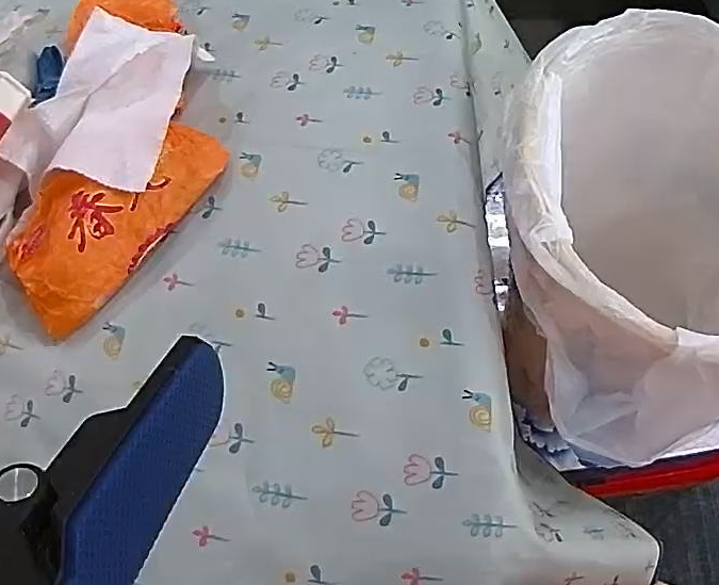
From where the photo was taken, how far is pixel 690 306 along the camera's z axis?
50.8 cm

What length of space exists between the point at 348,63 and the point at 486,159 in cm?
11.3

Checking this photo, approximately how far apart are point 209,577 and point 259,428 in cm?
7.8

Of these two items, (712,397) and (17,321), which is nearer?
(712,397)

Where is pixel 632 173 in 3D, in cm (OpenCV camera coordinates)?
(21.7, -9.2, 49.1)

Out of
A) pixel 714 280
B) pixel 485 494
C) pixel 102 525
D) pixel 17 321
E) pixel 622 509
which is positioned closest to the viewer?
pixel 102 525

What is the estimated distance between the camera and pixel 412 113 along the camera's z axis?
40.2cm

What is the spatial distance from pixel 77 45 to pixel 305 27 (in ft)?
0.546

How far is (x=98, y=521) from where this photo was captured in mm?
82

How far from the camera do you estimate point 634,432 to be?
14.32 inches

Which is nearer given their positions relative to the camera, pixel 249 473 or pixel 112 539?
pixel 112 539

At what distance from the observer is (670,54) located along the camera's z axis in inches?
15.70

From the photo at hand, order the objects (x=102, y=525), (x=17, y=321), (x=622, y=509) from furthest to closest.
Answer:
(x=622, y=509) → (x=17, y=321) → (x=102, y=525)

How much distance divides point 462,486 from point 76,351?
0.695ft

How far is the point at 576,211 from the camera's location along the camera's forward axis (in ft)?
1.707

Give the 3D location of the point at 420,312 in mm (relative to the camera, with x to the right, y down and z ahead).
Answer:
(31, 10, 339)

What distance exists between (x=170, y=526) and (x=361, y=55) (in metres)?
0.318

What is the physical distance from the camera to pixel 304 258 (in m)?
0.360

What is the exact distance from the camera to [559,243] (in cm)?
31.8

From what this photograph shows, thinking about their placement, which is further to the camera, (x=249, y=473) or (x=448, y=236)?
(x=448, y=236)

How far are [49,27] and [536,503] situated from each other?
1.639 ft

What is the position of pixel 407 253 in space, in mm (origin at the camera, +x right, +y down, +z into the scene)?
(26, -21, 356)

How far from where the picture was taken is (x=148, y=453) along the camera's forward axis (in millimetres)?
96
